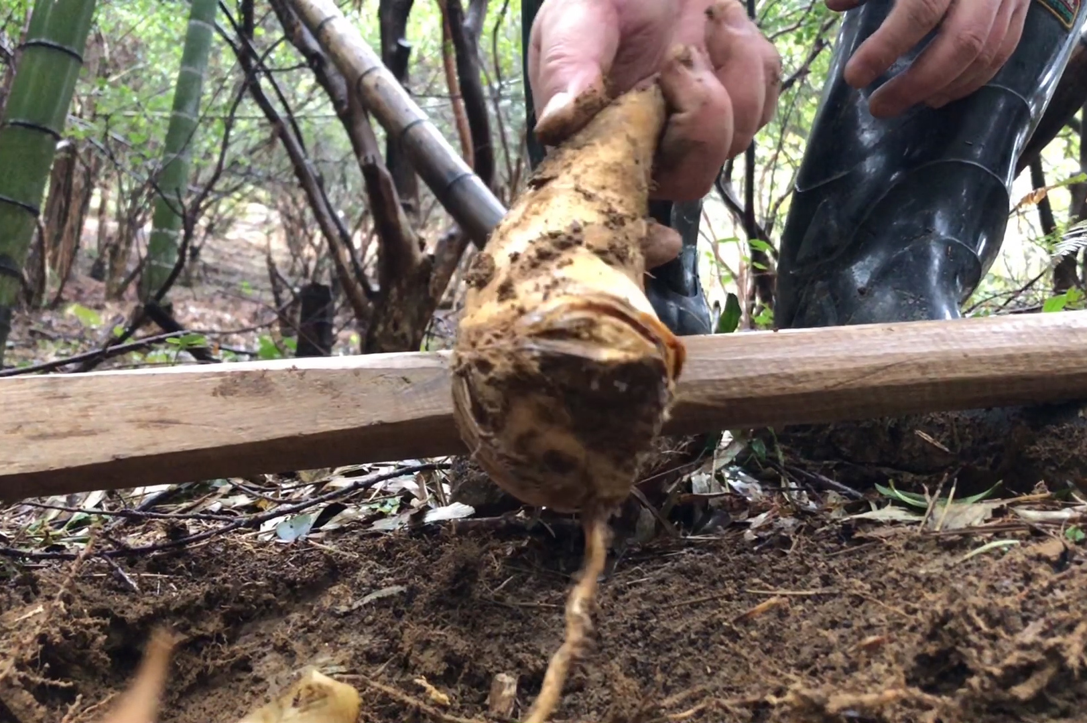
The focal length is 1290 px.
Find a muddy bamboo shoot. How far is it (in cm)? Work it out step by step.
Pixel: (569, 344)
Opposite edges: (538, 722), (604, 110)
Apparent size = √((604 − 538)² + (722 − 110)²) = 616 px
Actual size ≈ 23.4 cm
Depth = focal length × actual size ÷ apparent size = 1290 × 23.4 ÷ 616 = 49.0 cm
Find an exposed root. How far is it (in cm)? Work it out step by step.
Pixel: (575, 618)
Opposite edges: (543, 722), (606, 516)
Apparent size = √((606 − 543)² + (722 − 516)²) = 215 px
Actual size ≈ 8.2 cm
Depth = focal length × actual size ÷ apparent size = 1290 × 8.2 ÷ 215 = 49.2 cm
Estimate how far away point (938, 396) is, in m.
0.651
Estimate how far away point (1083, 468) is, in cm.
69.8
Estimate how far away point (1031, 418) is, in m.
0.723
